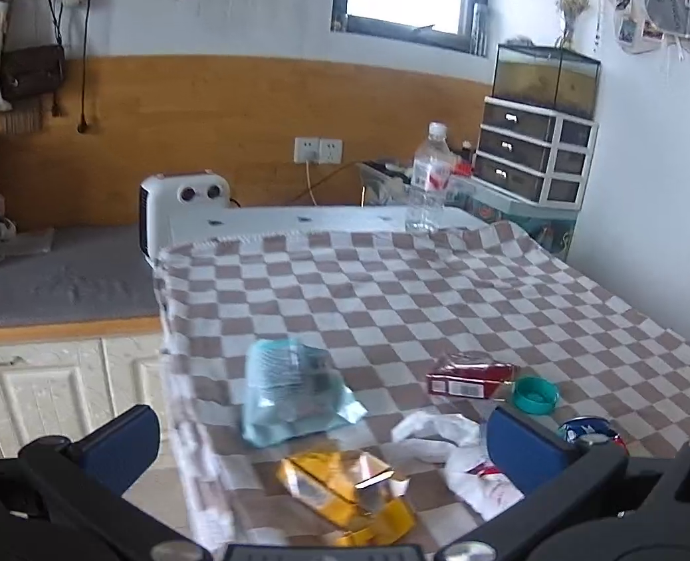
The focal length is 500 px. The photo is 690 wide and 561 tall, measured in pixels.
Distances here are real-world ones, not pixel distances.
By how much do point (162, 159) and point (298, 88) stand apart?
1.675 ft

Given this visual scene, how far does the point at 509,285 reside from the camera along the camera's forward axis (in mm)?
799

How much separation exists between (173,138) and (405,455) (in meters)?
1.380

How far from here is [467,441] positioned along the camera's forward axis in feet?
1.253

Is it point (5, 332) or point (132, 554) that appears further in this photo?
point (5, 332)

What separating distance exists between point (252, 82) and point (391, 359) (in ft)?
4.153

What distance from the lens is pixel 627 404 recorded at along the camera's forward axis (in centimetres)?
50.5

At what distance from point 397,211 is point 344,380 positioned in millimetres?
707

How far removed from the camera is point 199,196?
1.218m

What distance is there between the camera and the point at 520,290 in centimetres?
78.0

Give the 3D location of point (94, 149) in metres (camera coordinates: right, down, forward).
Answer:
(-0.792, -0.424, 1.396)

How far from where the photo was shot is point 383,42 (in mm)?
1640

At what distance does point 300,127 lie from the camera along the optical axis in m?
1.637

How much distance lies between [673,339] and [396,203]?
102.8 centimetres

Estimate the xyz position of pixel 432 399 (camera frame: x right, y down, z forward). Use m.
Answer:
(0.090, 0.122, 0.493)

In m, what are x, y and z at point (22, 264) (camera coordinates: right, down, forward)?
(-0.897, -0.051, 1.171)

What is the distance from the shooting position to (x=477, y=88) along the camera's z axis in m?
1.845

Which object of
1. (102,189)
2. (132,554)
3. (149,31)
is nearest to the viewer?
(132,554)

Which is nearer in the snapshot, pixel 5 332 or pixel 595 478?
pixel 595 478

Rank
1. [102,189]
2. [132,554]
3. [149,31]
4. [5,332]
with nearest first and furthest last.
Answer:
1. [132,554]
2. [5,332]
3. [149,31]
4. [102,189]

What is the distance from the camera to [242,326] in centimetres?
58.5

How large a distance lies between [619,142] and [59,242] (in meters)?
1.750

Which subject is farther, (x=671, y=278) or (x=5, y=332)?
(x=671, y=278)
